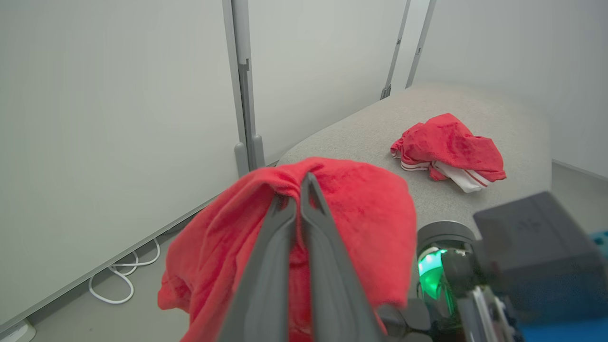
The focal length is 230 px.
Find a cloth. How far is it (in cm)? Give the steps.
Location: (438, 147)
Endpoints: (442, 179), (462, 123)
Size in the image = sqrt((462 - 442)**2 + (179 - 123)**2) = 59 px
Actual size ~ 11.4 cm
Depth = focal length * actual size / size in the image = 230 * 11.4 / 59 = 44.4 cm
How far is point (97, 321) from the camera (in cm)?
54.9
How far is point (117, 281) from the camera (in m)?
0.632
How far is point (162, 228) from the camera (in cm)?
69.7
